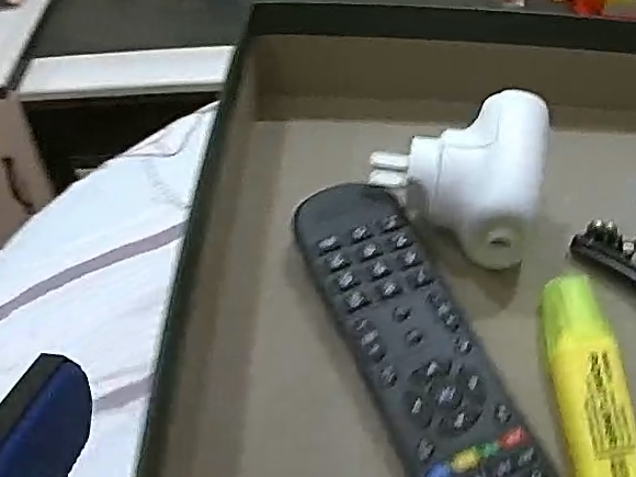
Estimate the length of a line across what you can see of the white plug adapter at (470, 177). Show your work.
Real span ≈ 6.5 cm
Edges: (433, 225), (536, 94)
Span in the image = √((536 − 433)² + (225 − 94)²) = 167 px
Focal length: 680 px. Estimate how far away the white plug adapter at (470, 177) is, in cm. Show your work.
Depth = focal length × real span / span in the image = 680 × 6.5 / 167 = 26.5 cm
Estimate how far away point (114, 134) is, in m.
0.93
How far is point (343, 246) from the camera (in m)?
0.26
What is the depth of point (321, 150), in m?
0.32
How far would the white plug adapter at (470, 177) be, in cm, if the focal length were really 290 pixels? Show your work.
Depth = focal length × real span / span in the image = 290 × 6.5 / 167 = 11.3 cm
